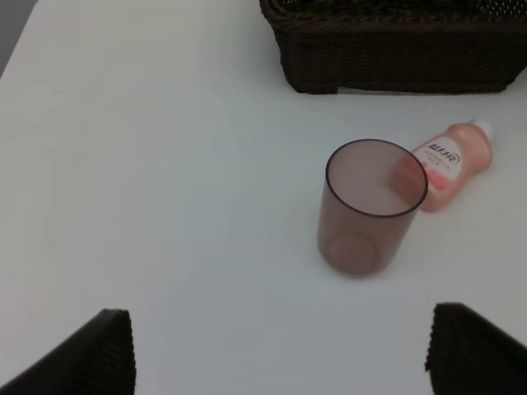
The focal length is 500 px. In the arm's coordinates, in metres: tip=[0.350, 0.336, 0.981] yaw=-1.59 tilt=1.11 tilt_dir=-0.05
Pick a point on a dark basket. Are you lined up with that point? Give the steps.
Dark basket: pixel (394, 58)
Where the gripper would land, going straight down: below the image
Gap right in the image ≈ 0.130 m
Gap up in the image ≈ 0.357 m
Image right, in the arm's axes = (cos(yaw), sin(yaw)) = (cos(-1.59), sin(-1.59)) = (-0.019, -1.000)
Image up, in the arm's axes = (-sin(yaw), cos(yaw)) = (1.000, -0.019)
Move = gap right * image right + gap up * image up = 0.130 * (-0.019, -1.000) + 0.357 * (1.000, -0.019) = (0.355, -0.137) m
Goal = tip + move = (0.350, 0.336) + (0.355, -0.137) = (0.705, 0.199) m
Distance to move = sqrt(0.355^2 + (-0.137)^2) = 0.381 m
Lined up (within 0.02 m)? 0.381 >= 0.02, so no
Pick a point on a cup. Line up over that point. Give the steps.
Cup: pixel (370, 206)
Where the gripper would land, going straight down: below the image
Gap right in the image ≈ 0.088 m
Gap up in the image ≈ 0.188 m
Image right, in the arm's axes = (cos(yaw), sin(yaw)) = (cos(-1.59), sin(-1.59)) = (-0.019, -1.000)
Image up, in the arm's axes = (-sin(yaw), cos(yaw)) = (1.000, -0.019)
Move = gap right * image right + gap up * image up = 0.088 * (-0.019, -1.000) + 0.188 * (1.000, -0.019) = (0.186, -0.092) m
Goal = tip + move = (0.350, 0.336) + (0.186, -0.092) = (0.536, 0.244) m
Distance to move = sqrt(0.186^2 + (-0.092)^2) = 0.208 m
Lined up to begin with (within 0.02 m)? 0.208 >= 0.02, so no
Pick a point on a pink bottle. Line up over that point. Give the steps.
Pink bottle: pixel (449, 160)
Where the gripper would land, going straight down: below the image
Gap right in the image ≈ 0.162 m
Gap up in the image ≈ 0.242 m
Image right, in the arm's axes = (cos(yaw), sin(yaw)) = (cos(-1.59), sin(-1.59)) = (-0.019, -1.000)
Image up, in the arm's axes = (-sin(yaw), cos(yaw)) = (1.000, -0.019)
Move = gap right * image right + gap up * image up = 0.162 * (-0.019, -1.000) + 0.242 * (1.000, -0.019) = (0.239, -0.167) m
Goal = tip + move = (0.350, 0.336) + (0.239, -0.167) = (0.589, 0.169) m
Distance to move = sqrt(0.239^2 + (-0.167)^2) = 0.292 m
Lined up to begin with (within 0.02 m)? 0.292 >= 0.02, so no
